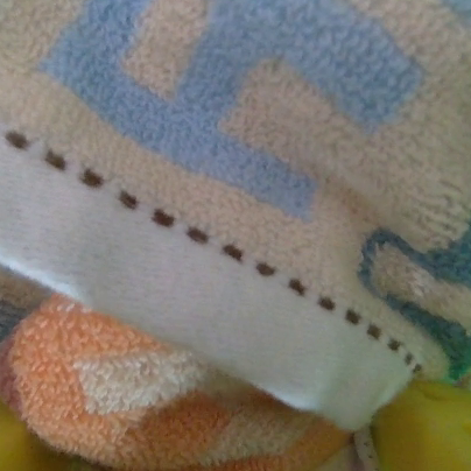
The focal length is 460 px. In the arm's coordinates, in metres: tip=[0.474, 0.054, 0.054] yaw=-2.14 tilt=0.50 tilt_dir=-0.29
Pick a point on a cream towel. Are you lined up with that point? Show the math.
Cream towel: at (197, 122)
Spot straight below the gripper: (225, 394)
Gap right in the picture ≈ 0.002 m
Gap up in the picture ≈ 0.047 m
Picture right, in the arm's axes = (cos(yaw), sin(yaw)) = (cos(-2.14), sin(-2.14)) = (-0.539, -0.842)
Picture up, in the arm's axes = (-sin(yaw), cos(yaw)) = (0.842, -0.539)
Move = gap right × picture right + gap up × picture up = 0.002 × (-0.539, -0.842) + 0.047 × (0.842, -0.539) = (0.038, -0.027) m
Target = tip + move = (0.474, 0.054) + (0.038, -0.027) = (0.512, 0.027) m
Distance to move = √(0.038² + (-0.027)²) = 0.047 m
Lined up (within 0.02 m)? 0.047 ≥ 0.02, so no
